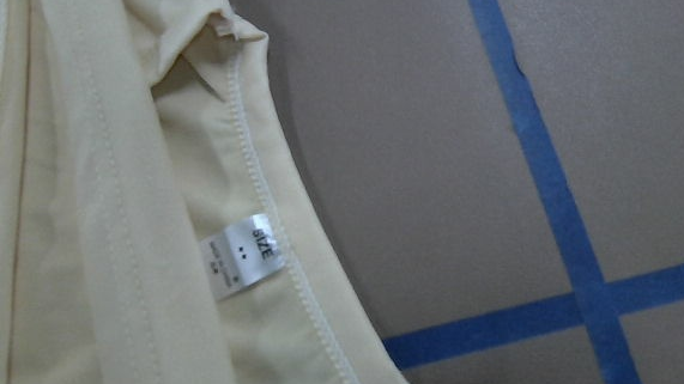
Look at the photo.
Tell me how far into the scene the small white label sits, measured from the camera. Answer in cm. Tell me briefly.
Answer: 18.3cm from the camera.
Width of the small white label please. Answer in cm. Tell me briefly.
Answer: I'd put it at 2.4cm.
